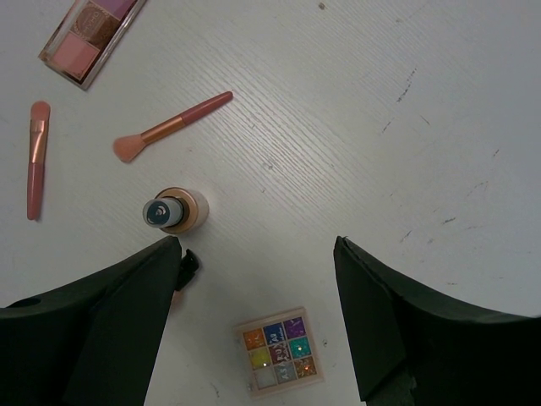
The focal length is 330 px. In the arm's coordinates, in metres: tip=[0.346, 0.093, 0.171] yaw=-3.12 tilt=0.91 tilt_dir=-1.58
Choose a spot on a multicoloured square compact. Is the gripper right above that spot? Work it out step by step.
Multicoloured square compact: at (279, 351)
Going straight down, the gripper lands at: (257, 229)
Gap right in the image ≈ 0.022 m
Gap up in the image ≈ -0.112 m
Image right, in the arm's axes = (cos(yaw), sin(yaw)) = (cos(-3.12), sin(-3.12)) = (-1.000, -0.022)
Image up, in the arm's axes = (-sin(yaw), cos(yaw)) = (0.022, -1.000)
Move = gap right · image right + gap up · image up = 0.022 · (-1.000, -0.022) + (-0.112) · (0.022, -1.000) = (-0.024, 0.112) m
Goal = tip + move = (0.346, 0.093) + (-0.024, 0.112) = (0.322, 0.205) m
Distance to move = √((-0.024)² + 0.112²) = 0.115 m
Lined up (within 0.02 m)? 0.115 ≥ 0.02, so no
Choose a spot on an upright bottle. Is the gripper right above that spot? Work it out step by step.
Upright bottle: at (173, 210)
Going straight down, the gripper lands at: (257, 229)
Gap right in the image ≈ -0.055 m
Gap up in the image ≈ 0.016 m
Image right, in the arm's axes = (cos(yaw), sin(yaw)) = (cos(-3.12), sin(-3.12)) = (-1.000, -0.022)
Image up, in the arm's axes = (-sin(yaw), cos(yaw)) = (0.022, -1.000)
Move = gap right · image right + gap up · image up = -0.055 · (-1.000, -0.022) + 0.016 · (0.022, -1.000) = (0.055, -0.015) m
Goal = tip + move = (0.346, 0.093) + (0.055, -0.015) = (0.401, 0.078) m
Distance to move = √(0.055² + (-0.015)²) = 0.057 m
Lined up (within 0.02 m)? 0.057 ≥ 0.02, so no
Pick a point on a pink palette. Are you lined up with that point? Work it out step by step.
Pink palette: at (89, 34)
Going straight down, the gripper lands at: (257, 229)
Gap right in the image ≈ -0.153 m
Gap up in the image ≈ 0.175 m
Image right, in the arm's axes = (cos(yaw), sin(yaw)) = (cos(-3.12), sin(-3.12)) = (-1.000, -0.022)
Image up, in the arm's axes = (-sin(yaw), cos(yaw)) = (0.022, -1.000)
Move = gap right · image right + gap up · image up = -0.153 · (-1.000, -0.022) + 0.175 · (0.022, -1.000) = (0.157, -0.172) m
Goal = tip + move = (0.346, 0.093) + (0.157, -0.172) = (0.503, -0.079) m
Distance to move = √(0.157² + (-0.172)²) = 0.233 m
Lined up (within 0.02 m)? 0.233 ≥ 0.02, so no
